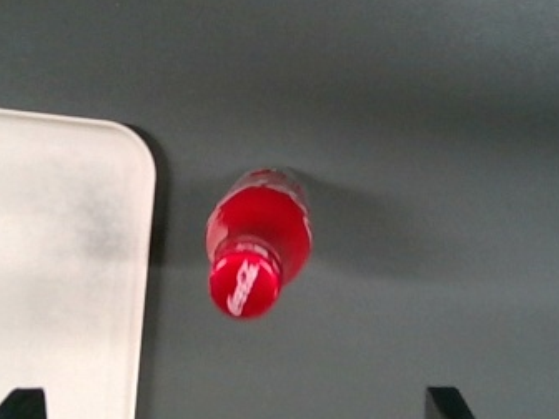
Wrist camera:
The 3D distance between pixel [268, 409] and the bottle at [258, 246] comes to 9.2 inches.
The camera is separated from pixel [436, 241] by 16.7 inches.
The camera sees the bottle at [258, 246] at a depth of 9.7 inches.
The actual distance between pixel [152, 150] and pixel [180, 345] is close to 5.2 inches.
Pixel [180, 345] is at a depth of 17.2 inches.
